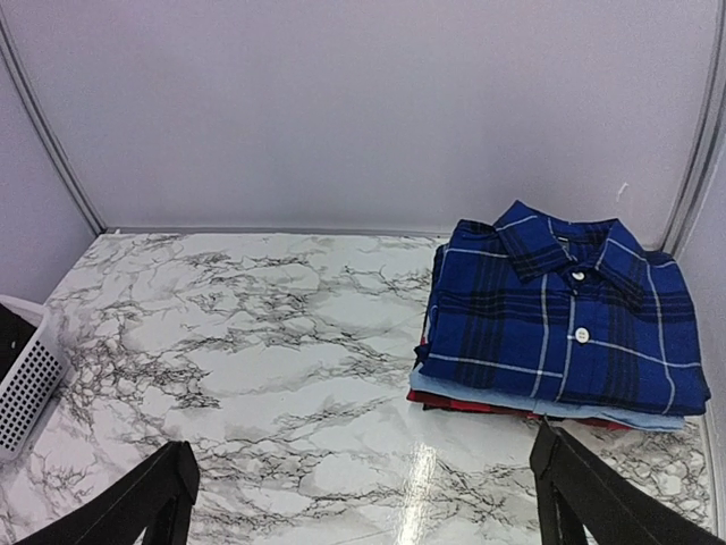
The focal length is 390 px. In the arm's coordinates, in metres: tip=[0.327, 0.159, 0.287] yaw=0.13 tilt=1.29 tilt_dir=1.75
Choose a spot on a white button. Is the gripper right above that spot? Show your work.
White button: at (583, 335)
Spot straight below the gripper: below the image
Gap right in the image ≈ 0.165 m
Gap up in the image ≈ 0.135 m
Image right, in the arm's axes = (cos(yaw), sin(yaw)) = (cos(0.13), sin(0.13)) = (0.992, 0.130)
Image up, in the arm's axes = (-sin(yaw), cos(yaw)) = (-0.130, 0.992)
Move = gap right × image right + gap up × image up = 0.165 × (0.992, 0.130) + 0.135 × (-0.130, 0.992) = (0.146, 0.155) m
Target = tip + move = (0.327, 0.159) + (0.146, 0.155) = (0.473, 0.314) m
Distance to move = √(0.146² + 0.155²) = 0.213 m
Lined up (within 0.02 m)? 0.213 ≥ 0.02, so no
